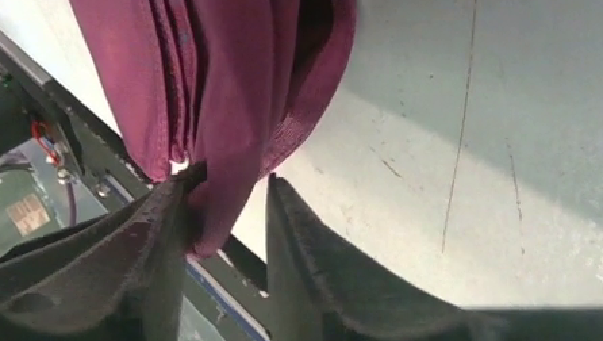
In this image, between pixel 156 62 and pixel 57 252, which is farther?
pixel 156 62

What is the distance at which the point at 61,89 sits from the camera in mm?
451

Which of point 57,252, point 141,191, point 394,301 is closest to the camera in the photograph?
point 394,301

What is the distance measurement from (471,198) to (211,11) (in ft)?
0.25

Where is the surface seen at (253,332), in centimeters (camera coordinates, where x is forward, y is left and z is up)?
(36.3, 3.0, -9.8)

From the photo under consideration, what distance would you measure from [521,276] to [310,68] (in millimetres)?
73

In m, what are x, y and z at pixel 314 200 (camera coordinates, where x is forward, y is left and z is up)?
(0.212, -0.004, -0.010)

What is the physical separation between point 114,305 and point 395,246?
128mm

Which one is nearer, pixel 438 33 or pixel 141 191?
pixel 438 33

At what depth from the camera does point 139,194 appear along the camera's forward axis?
0.41 m

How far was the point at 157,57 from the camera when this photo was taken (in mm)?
201

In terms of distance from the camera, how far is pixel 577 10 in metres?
0.10

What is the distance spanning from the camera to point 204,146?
15.9cm

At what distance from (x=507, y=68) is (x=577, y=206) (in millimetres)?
32

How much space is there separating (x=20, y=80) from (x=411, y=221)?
17.33 inches

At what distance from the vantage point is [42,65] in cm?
43.8

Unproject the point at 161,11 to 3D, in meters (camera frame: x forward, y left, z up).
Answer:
(0.185, 0.046, 0.052)

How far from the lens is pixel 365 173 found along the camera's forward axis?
177 mm

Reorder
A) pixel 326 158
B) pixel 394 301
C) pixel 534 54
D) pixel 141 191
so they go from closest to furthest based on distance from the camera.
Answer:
pixel 394 301, pixel 534 54, pixel 326 158, pixel 141 191

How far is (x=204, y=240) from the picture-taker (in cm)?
16.0

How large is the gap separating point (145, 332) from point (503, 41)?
84 millimetres

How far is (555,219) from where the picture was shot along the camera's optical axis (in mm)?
132

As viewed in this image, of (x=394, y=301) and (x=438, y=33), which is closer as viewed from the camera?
(x=394, y=301)
